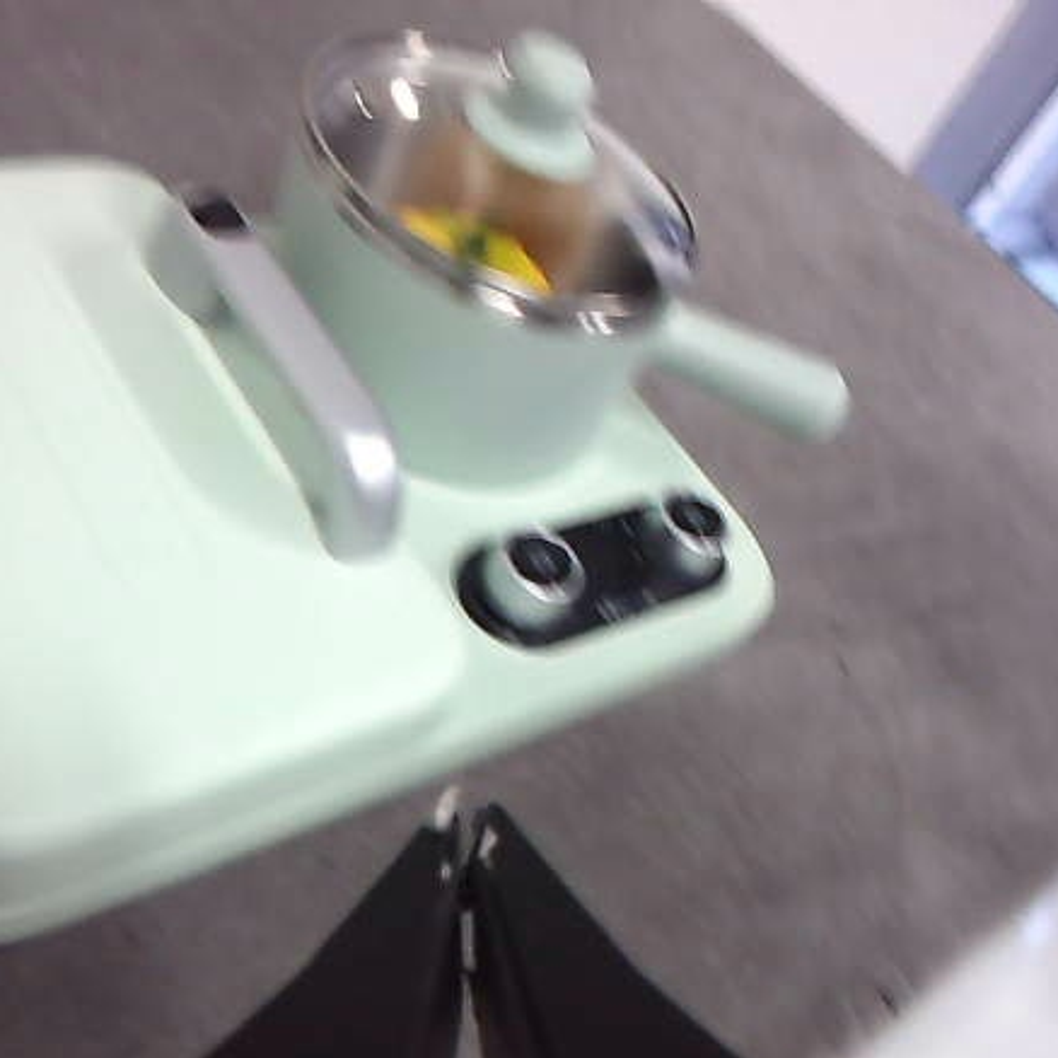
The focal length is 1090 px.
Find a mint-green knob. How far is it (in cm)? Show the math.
Location: (532, 119)
Opposite edges: (510, 161), (584, 62)
Size in the image = √((584 - 510)² + (161 - 62)²) = 124 px
True size ≈ 4.3 cm
Distance = focal length × true size / size in the image = 1090 × 4.3 / 124 = 37.8 cm
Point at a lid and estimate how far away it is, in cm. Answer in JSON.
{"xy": [462, 155], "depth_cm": 40.3}
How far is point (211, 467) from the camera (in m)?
0.34
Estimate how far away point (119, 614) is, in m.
0.30
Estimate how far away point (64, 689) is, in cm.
28.1
